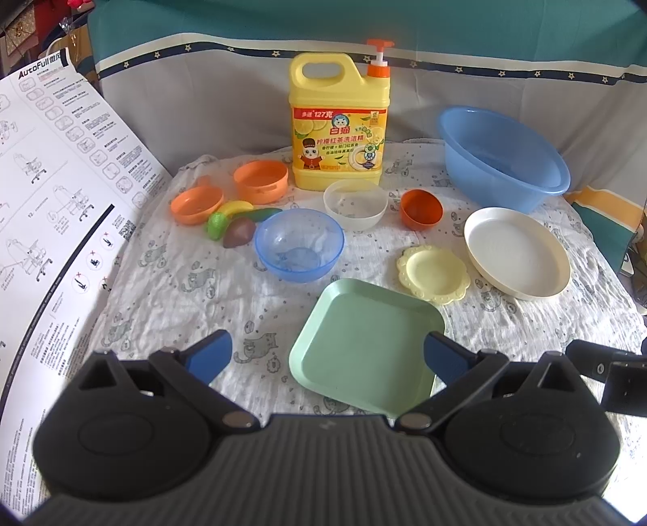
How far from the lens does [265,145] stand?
1.954 feet

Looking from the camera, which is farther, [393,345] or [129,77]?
[129,77]

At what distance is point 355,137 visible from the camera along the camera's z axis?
0.426m

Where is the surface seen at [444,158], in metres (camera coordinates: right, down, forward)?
(0.234, -0.199, 0.539)

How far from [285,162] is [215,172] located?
0.140m

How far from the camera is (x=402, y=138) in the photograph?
1.862ft

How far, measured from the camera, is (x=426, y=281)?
1.187 ft

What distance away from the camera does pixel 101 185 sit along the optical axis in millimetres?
435

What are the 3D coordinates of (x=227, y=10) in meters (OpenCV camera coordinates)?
(-0.194, -0.491, 0.416)

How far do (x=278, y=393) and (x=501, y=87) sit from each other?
0.663m

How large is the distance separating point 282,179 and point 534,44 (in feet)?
1.835

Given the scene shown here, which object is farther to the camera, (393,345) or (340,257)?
(340,257)

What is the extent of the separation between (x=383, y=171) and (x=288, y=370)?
1.277ft

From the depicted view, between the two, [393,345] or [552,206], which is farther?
[552,206]

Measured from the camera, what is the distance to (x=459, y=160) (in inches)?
17.35

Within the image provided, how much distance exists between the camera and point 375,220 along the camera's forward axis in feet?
1.344

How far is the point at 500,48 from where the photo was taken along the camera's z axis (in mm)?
390

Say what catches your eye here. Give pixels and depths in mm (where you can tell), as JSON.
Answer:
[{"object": "orange dish", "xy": [196, 205], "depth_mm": 468}, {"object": "blue bowl", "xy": [299, 249], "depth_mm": 399}, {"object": "dark orange bowl", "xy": [421, 208], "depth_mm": 434}, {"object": "yellow detergent bottle", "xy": [339, 133], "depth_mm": 421}, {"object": "orange handled bowl", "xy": [260, 179]}, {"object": "clear bowl", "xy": [355, 205]}]
